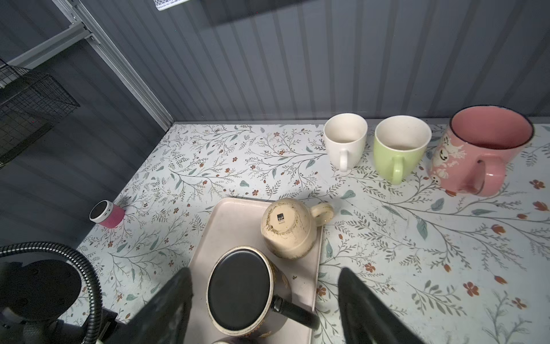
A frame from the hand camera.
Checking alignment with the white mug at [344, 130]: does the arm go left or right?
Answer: Right.
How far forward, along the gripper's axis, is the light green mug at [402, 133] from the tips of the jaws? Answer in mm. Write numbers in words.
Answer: Three hundred millimetres.
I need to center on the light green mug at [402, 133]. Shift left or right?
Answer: Right.
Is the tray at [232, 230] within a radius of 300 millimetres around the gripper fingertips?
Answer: No.
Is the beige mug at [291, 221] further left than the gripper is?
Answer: No.
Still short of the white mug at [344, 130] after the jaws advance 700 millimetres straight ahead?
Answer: No.
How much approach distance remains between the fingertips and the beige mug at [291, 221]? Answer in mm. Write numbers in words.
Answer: One hundred eighty-four millimetres.
